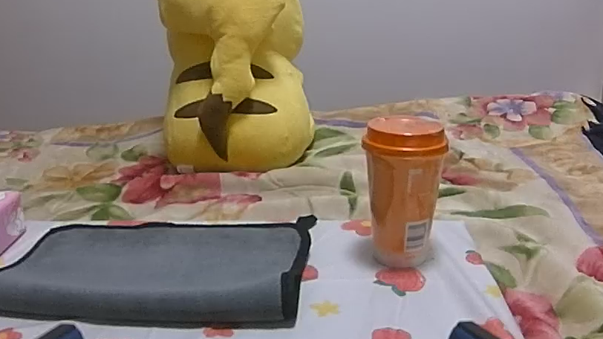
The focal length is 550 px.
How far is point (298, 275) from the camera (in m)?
0.505
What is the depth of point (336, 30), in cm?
176.3
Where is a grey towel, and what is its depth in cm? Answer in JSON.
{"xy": [177, 276], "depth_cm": 50.6}
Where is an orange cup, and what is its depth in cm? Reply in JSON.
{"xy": [405, 149], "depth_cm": 48.0}
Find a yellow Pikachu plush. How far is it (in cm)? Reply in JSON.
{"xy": [231, 14], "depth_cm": 76.0}
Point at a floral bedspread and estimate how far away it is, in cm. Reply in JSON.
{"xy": [598, 273], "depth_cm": 51.1}
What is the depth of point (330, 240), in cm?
59.4
